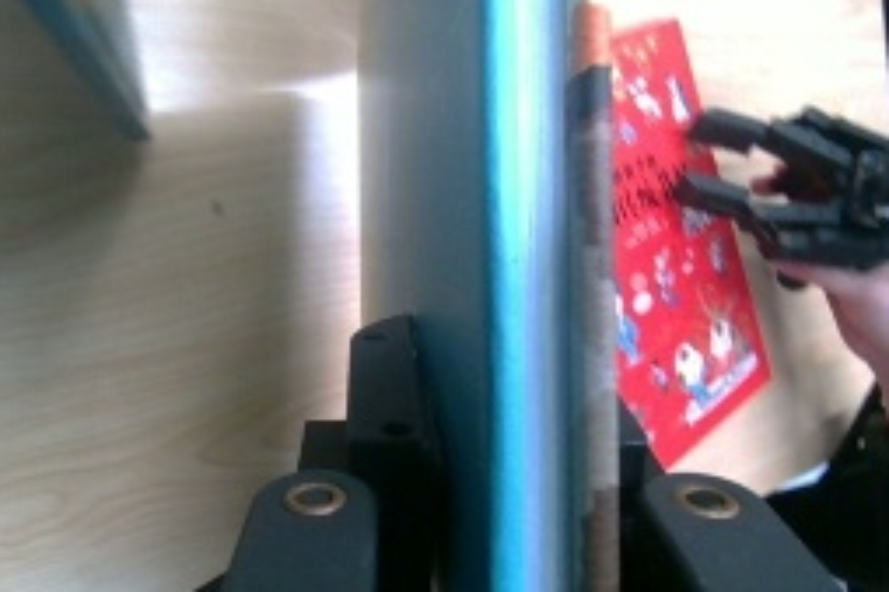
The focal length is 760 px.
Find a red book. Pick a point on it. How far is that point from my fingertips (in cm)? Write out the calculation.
Where the fingertips would meet: pixel (454, 414), depth ≈ 11.2 cm
Red book: pixel (691, 355), depth ≈ 47.0 cm
Forward = object depth − fingertip depth = 47.0 − 11.2 = 35.8 cm
Right of the fingertips ≈ 18.2 cm
Down from the fingertips ≈ -1.5 cm
Total distance = √(forward² + right² + down²) = √(35.8² + 18.2² + (-1.5)²) = 40.2 cm
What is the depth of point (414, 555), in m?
0.086
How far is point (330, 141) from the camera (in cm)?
33.6
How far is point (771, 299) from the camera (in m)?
0.536
